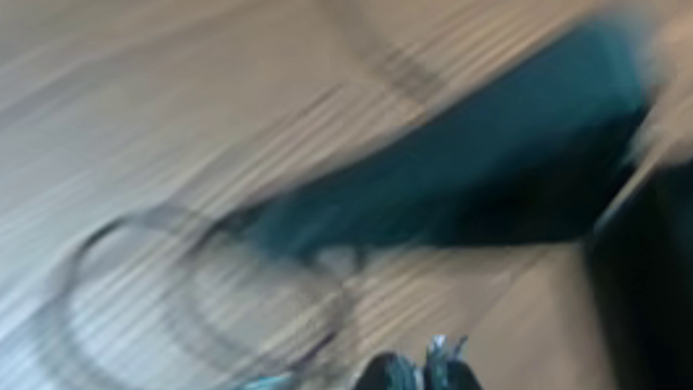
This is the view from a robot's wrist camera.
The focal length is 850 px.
Comparing the point at (474,27) and the point at (69,338), the smaller distance from the camera belongs to the point at (69,338).
From the viewpoint of this photo, the point at (341,388) is 22 inches away.
The point at (317,43) is farther from the camera than the point at (142,263) by 4 inches.
As far as I can tell, the point at (61,61) is 23 inches from the camera.
From the lens, the point at (100,90) is about 23 inches away.
